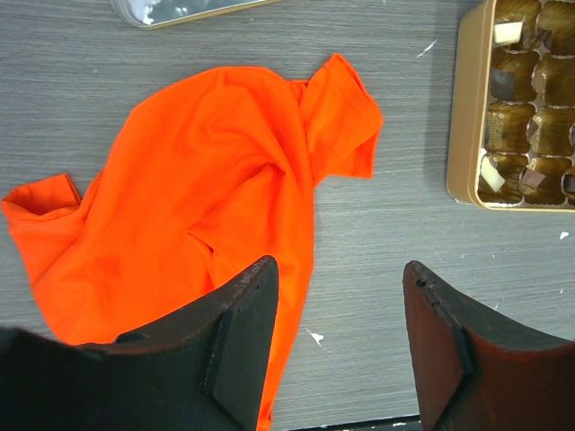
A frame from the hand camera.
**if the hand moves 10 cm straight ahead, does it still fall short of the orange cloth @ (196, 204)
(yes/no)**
yes

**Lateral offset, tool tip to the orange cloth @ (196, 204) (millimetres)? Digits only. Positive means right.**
-124

